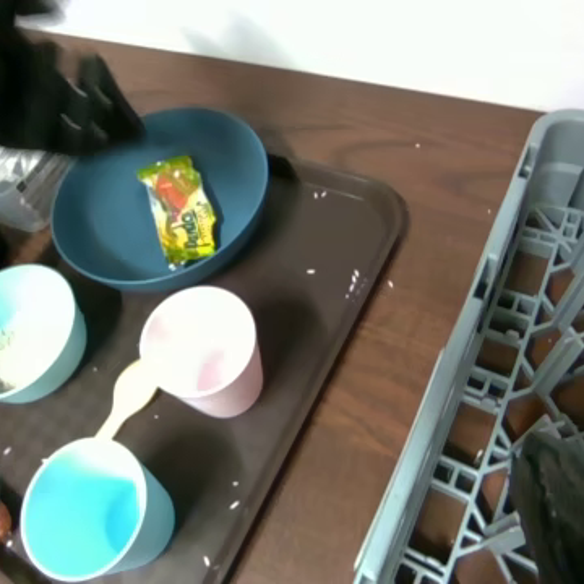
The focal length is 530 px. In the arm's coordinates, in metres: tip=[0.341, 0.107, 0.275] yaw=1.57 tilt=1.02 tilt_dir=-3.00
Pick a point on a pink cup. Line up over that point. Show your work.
Pink cup: pixel (197, 347)
Where the gripper would land: below the picture
Offset right in the picture ≈ -0.087 m
Offset up in the picture ≈ 0.146 m
Picture right, in the arm's axes = (cos(yaw), sin(yaw)) = (cos(1.57), sin(1.57)) = (0.001, 1.000)
Picture up, in the arm's axes = (-sin(yaw), cos(yaw)) = (-1.000, 0.001)
Move = offset right × picture right + offset up × picture up = -0.087 × (0.001, 1.000) + 0.146 × (-1.000, 0.001) = (-0.146, -0.087) m
Target = tip + move = (0.341, 0.107) + (-0.146, -0.087) = (0.195, 0.020) m
Length of the move = √((-0.146)² + (-0.087)²) = 0.170 m
Lined up before moving (within 0.02 m)? 0.170 ≥ 0.02, so no
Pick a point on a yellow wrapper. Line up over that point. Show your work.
Yellow wrapper: pixel (182, 211)
Where the gripper would land: below the picture
Offset right in the picture ≈ -0.111 m
Offset up in the picture ≈ 0.286 m
Picture right, in the arm's axes = (cos(yaw), sin(yaw)) = (cos(1.57), sin(1.57)) = (0.001, 1.000)
Picture up, in the arm's axes = (-sin(yaw), cos(yaw)) = (-1.000, 0.001)
Move = offset right × picture right + offset up × picture up = -0.111 × (0.001, 1.000) + 0.286 × (-1.000, 0.001) = (-0.286, -0.111) m
Target = tip + move = (0.341, 0.107) + (-0.286, -0.111) = (0.055, -0.004) m
Length of the move = √((-0.286)² + (-0.111)²) = 0.307 m
Lined up before moving (within 0.02 m)? 0.307 ≥ 0.02, so no
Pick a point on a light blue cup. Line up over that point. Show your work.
Light blue cup: pixel (28, 291)
Where the gripper would land: below the picture
Offset right in the picture ≈ -0.251 m
Offset up in the picture ≈ 0.226 m
Picture right, in the arm's axes = (cos(yaw), sin(yaw)) = (cos(1.57), sin(1.57)) = (0.001, 1.000)
Picture up, in the arm's axes = (-sin(yaw), cos(yaw)) = (-1.000, 0.001)
Move = offset right × picture right + offset up × picture up = -0.251 × (0.001, 1.000) + 0.226 × (-1.000, 0.001) = (-0.226, -0.251) m
Target = tip + move = (0.341, 0.107) + (-0.226, -0.251) = (0.115, -0.144) m
Length of the move = √((-0.226)² + (-0.251)²) = 0.338 m
Lined up before moving (within 0.02 m)? 0.338 ≥ 0.02, so no
